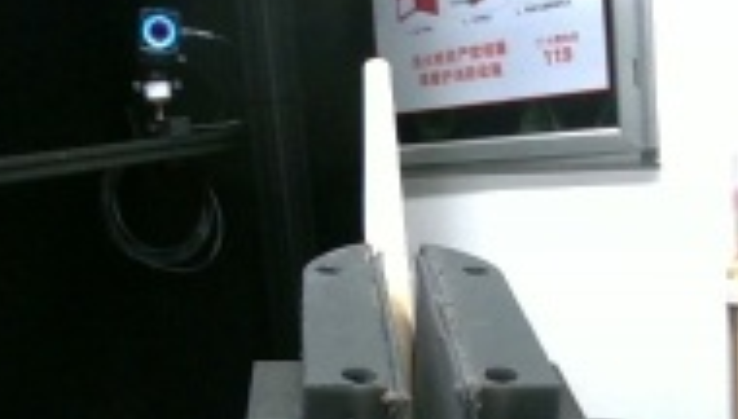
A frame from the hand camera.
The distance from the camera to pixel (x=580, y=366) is 1.59 meters.
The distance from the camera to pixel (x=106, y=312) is 1.43 meters.
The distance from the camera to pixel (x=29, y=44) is 1.32 meters.
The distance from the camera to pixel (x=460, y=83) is 1.63 meters.
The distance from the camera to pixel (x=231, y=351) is 1.63 meters.
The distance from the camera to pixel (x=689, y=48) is 1.39 meters.
